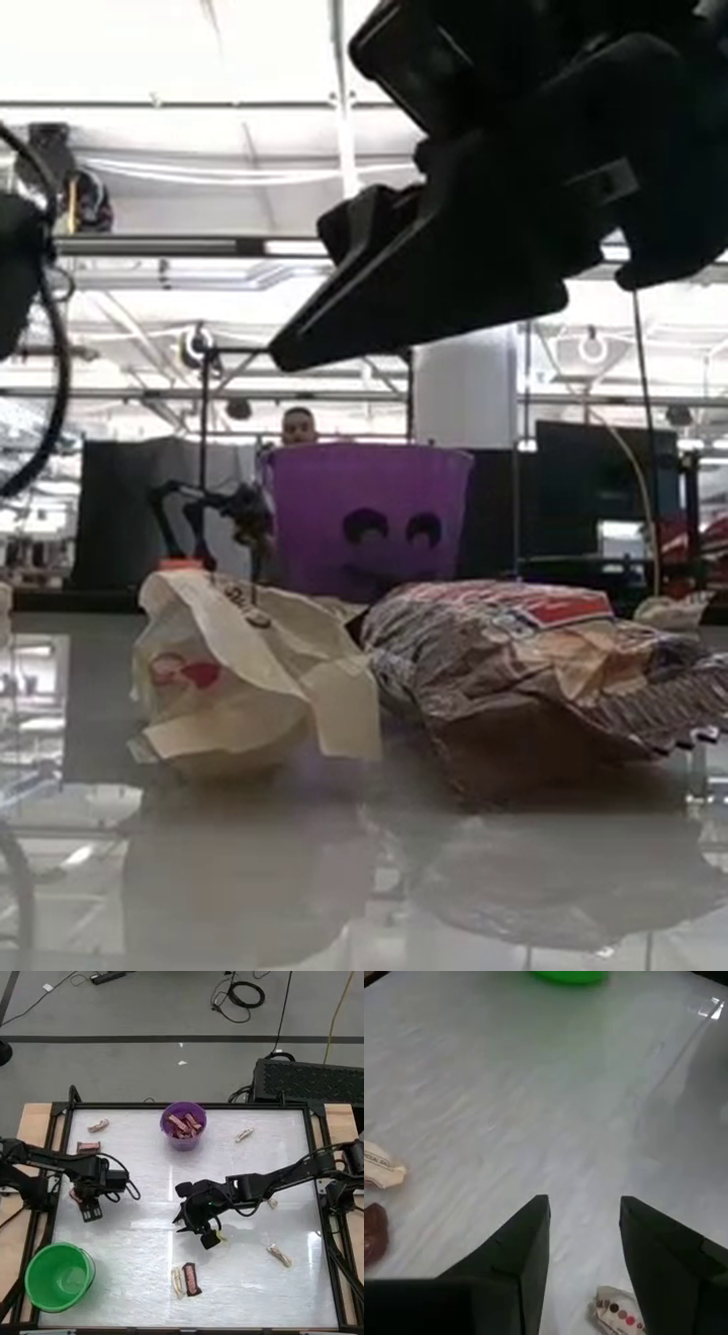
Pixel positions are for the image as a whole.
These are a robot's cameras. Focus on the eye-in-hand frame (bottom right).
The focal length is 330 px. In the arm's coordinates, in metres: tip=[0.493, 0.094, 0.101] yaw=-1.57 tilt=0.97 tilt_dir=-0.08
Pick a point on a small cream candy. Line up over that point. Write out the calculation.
Small cream candy: pixel (618, 1314)
Where the gripper would land: (552, 1283)
Offset right in the picture ≈ 0.032 m
Offset up in the picture ≈ -0.018 m
Picture right, in the arm's axes = (cos(yaw), sin(yaw)) = (cos(-1.57), sin(-1.57)) = (0.001, -1.000)
Picture up, in the arm's axes = (-sin(yaw), cos(yaw)) = (1.000, 0.001)
Move = offset right × picture right + offset up × picture up = 0.032 × (0.001, -1.000) + (-0.018) × (1.000, 0.001) = (-0.018, -0.032) m
New position = tip + move = (0.493, 0.094) + (-0.018, -0.032) = (0.475, 0.062) m
Distance to move = √((-0.018)² + (-0.032)²) = 0.037 m
Already lined up (within 0.02 m)? 0.037 ≥ 0.02, so no
